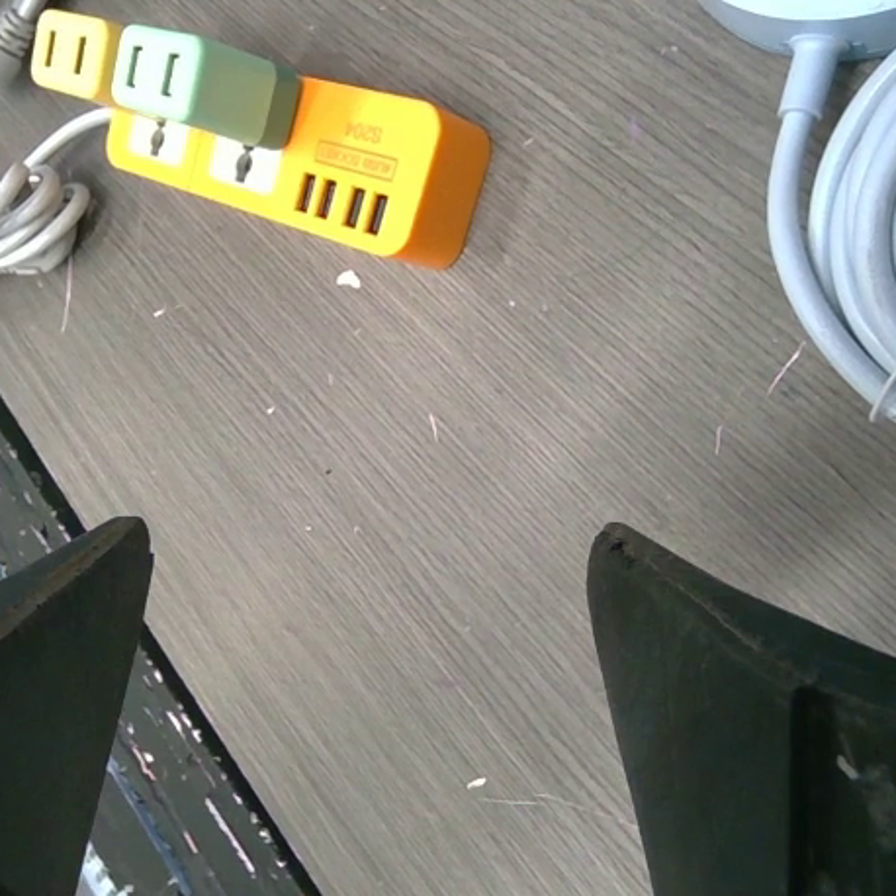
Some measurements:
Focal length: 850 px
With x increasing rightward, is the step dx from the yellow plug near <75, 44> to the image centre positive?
Yes
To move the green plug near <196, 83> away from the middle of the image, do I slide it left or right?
Left
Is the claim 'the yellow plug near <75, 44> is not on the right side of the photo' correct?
Yes
